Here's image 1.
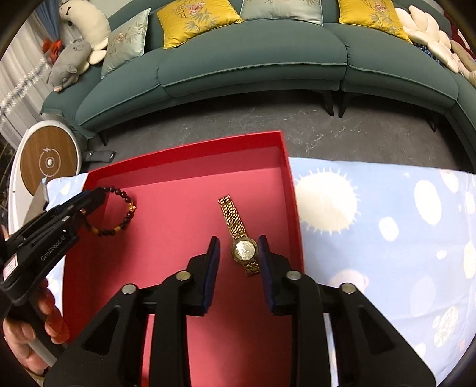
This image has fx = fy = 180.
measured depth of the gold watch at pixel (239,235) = 154 mm.
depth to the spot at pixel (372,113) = 674 mm.
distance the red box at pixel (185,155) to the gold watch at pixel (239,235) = 89 mm.
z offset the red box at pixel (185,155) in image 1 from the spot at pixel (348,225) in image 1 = 28 mm.
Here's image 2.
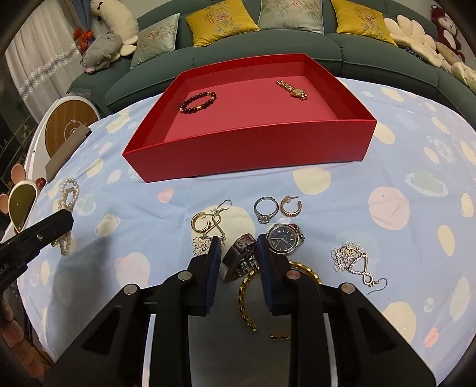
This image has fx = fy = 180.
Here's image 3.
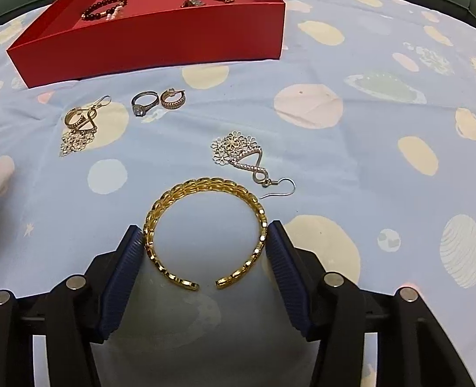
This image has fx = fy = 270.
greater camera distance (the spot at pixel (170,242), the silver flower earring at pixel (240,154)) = The silver flower earring at pixel (240,154).
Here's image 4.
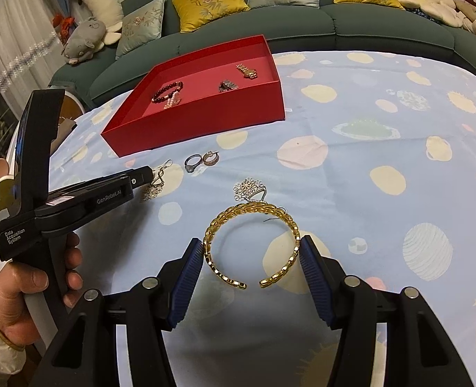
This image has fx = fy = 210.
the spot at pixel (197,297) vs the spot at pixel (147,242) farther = The spot at pixel (147,242).
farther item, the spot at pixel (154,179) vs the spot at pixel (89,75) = The spot at pixel (89,75).
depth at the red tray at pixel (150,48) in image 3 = 178 mm.
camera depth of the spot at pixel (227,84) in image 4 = 287 mm.
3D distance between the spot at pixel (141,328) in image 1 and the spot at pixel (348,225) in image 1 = 164 mm.
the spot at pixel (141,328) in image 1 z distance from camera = 52 mm.
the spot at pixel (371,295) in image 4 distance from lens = 62 mm.
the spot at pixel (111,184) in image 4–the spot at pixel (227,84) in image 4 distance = 229 mm.
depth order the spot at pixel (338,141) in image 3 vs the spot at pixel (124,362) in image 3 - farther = The spot at pixel (338,141) in image 3.
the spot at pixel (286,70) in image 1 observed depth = 499 mm.
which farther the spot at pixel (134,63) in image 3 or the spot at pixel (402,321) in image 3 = The spot at pixel (134,63) in image 3.
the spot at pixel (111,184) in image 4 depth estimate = 136 mm.
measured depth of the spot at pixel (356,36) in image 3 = 224 mm.
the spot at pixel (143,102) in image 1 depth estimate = 658 mm.
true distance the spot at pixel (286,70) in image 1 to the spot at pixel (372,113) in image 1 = 546 mm.
